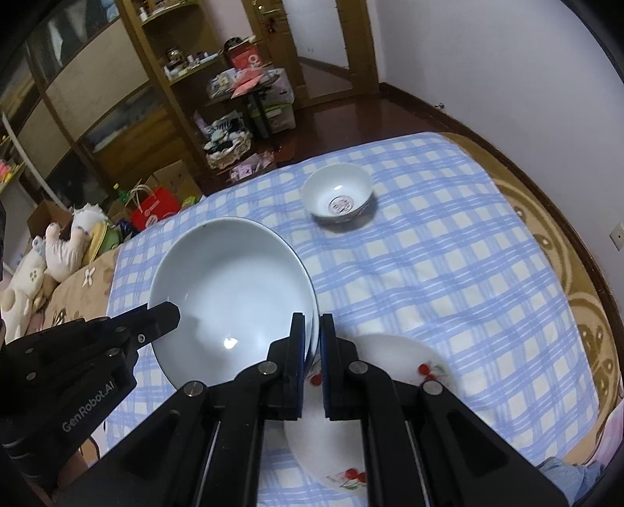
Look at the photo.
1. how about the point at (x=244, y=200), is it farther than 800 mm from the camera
nope
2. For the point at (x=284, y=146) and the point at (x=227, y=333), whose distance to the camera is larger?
the point at (x=284, y=146)
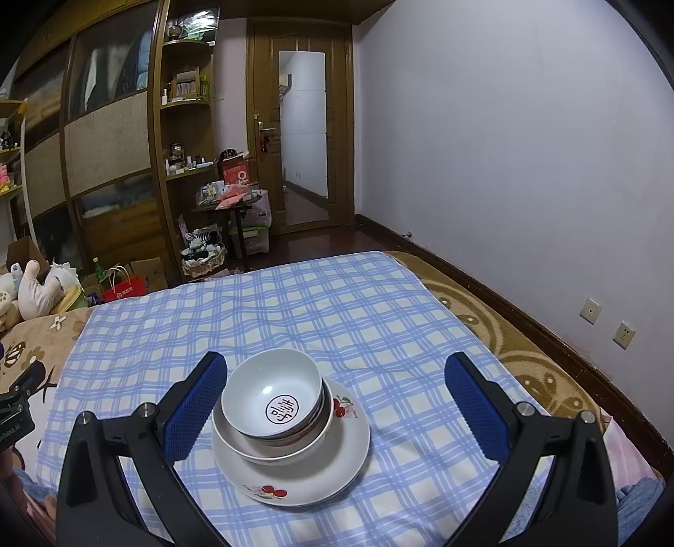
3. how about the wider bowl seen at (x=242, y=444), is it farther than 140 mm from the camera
yep
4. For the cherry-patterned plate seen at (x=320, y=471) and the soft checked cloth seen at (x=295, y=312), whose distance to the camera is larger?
the soft checked cloth
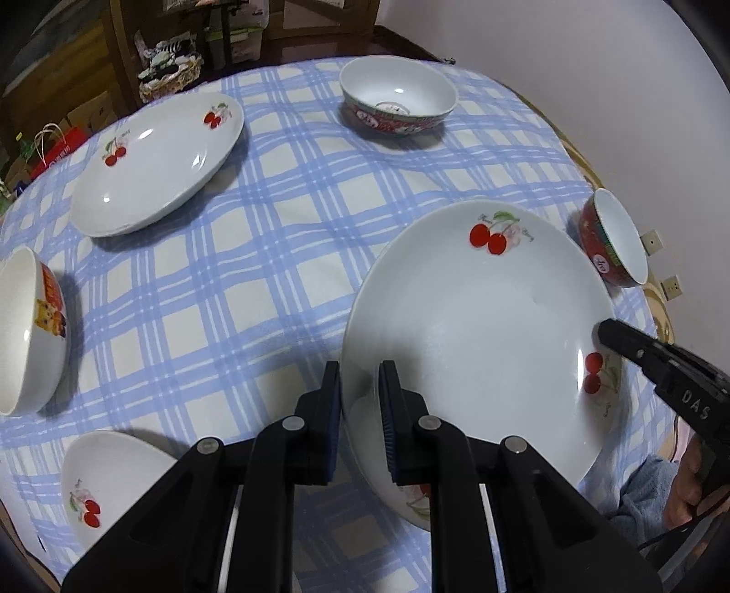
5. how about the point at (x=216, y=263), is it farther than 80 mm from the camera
yep
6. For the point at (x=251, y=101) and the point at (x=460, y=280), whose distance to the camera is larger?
the point at (x=251, y=101)
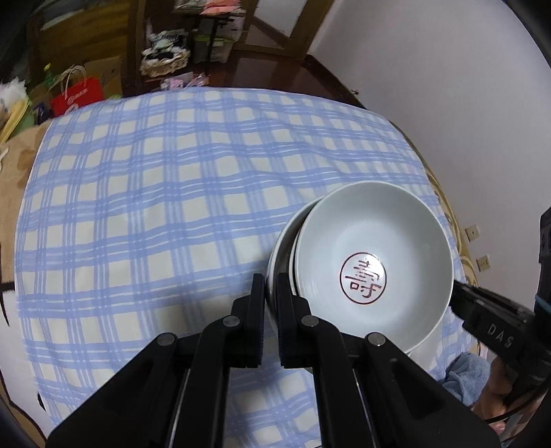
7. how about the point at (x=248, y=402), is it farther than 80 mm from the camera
yep
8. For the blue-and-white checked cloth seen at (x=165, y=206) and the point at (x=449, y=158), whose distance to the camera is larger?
the point at (x=449, y=158)
